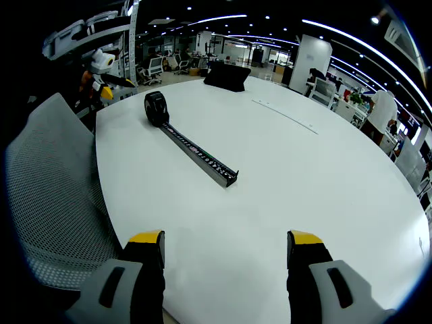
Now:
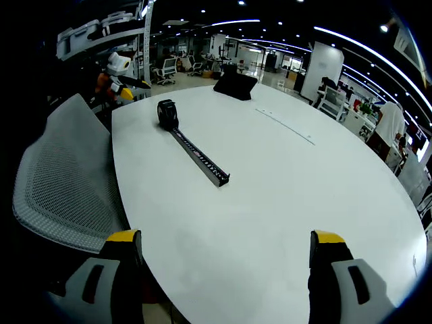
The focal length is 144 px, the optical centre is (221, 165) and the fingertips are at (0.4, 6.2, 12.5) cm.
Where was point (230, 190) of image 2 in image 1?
[239, 189]
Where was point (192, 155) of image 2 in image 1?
[188, 152]
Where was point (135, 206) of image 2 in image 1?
[124, 211]
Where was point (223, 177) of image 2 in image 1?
[230, 175]
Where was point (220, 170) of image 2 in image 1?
[225, 167]
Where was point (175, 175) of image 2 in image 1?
[169, 177]
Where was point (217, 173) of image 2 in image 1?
[222, 171]
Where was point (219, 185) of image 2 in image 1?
[226, 185]
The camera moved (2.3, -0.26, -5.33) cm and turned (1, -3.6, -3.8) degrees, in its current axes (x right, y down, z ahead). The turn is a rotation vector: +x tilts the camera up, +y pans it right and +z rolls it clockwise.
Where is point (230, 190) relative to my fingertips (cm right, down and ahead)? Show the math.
Same point in image 1: (239, 189)
Lens distortion: small
Without the rotation = (239, 189) rotated by (-1, 3.6, 3.8) degrees = (247, 193)
Disparity in x = 247 - 230 = 17 px
Pixels from centre = 247 - 221 = 26 px
Depth = (focal length * move right - pixels from centre * move ahead) / disparity = (144 * 2.3 - 26 * (-5.33)) / 17 = (331.2 - (-138.58)) / 17 = 469.78 / 17 = 27.6 cm
Right of the camera = (x - centre x) * depth / focal length = (230 - 221) * 27.6 / 144 = 1.7 cm
Down from the camera = (y - centre y) * depth / focal length = (190 - 165) * 27.6 / 144 = 4.8 cm
From the fingertips = (right, down, depth) - fingertips = (1.7, 4.8, 27.6) - (0.4, 6.2, 12.5) = (1.3, -1.4, 15.1) cm
Between the fingers? no
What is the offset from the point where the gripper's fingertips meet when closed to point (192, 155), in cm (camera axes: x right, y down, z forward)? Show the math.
Same point in image 1: (188, 152)
Lens distortion: small
Without the rotation = (188, 152) rotated by (-1, 3.6, 3.8) degrees = (198, 153)
Disparity in x = 198 - 192 = 6 px, too small to triangulate
Depth ≈ 33.2 cm
Right of the camera = (x - centre x) * depth / focal length = (192 - 221) * 33.2 / 144 = -6.7 cm
Down from the camera = (y - centre y) * depth / focal length = (155 - 165) * 33.2 / 144 = -2.3 cm
From the fingertips = (right, down, depth) - fingertips = (-6.7, -2.3, 33.2) - (0.4, 6.2, 12.5) = (-7.1, -8.5, 20.7) cm
Between the fingers? no
